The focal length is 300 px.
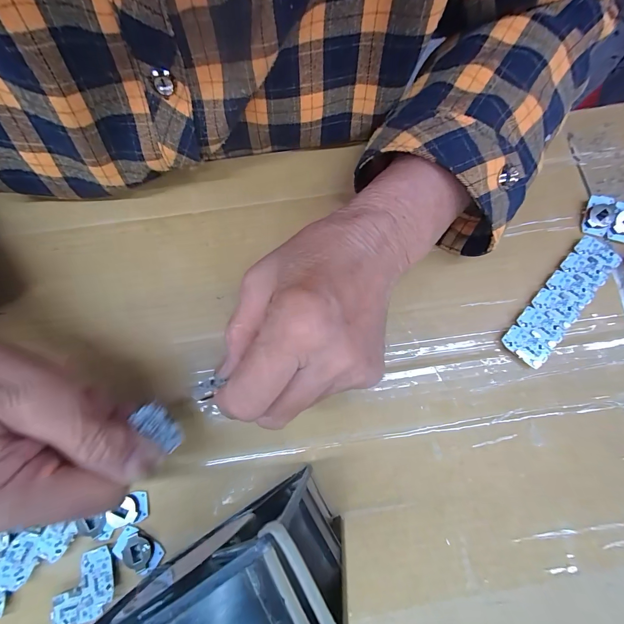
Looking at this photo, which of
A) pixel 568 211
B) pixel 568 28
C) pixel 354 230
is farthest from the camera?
pixel 568 211

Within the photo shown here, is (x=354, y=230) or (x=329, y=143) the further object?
(x=329, y=143)

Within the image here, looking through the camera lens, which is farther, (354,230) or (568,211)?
(568,211)

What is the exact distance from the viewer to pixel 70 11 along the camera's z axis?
14.3 cm

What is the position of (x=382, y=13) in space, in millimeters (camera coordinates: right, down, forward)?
(42, -176, 180)

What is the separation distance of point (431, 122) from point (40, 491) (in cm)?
26.1

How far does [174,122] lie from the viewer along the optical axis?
7.77 inches

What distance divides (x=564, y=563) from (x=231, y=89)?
0.355 m

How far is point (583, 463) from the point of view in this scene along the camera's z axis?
192 mm

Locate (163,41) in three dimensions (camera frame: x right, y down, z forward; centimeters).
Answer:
(-7.8, -14.2, 16.1)

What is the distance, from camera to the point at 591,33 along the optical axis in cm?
19.4

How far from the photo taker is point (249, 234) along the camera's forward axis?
0.766ft

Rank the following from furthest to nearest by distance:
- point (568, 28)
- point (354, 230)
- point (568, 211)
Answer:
point (568, 211), point (568, 28), point (354, 230)

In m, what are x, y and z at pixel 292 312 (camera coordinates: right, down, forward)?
(-0.008, 0.000, 0.120)

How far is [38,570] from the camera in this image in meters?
0.185

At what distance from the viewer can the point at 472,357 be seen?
0.210 m

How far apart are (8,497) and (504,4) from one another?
35.6cm

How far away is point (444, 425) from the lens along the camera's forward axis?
0.661 feet

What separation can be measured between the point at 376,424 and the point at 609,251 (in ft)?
0.687

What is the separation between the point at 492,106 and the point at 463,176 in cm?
5.1

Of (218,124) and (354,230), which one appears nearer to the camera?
(354,230)

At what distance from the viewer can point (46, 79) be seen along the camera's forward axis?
0.514 feet

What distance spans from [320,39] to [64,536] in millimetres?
347
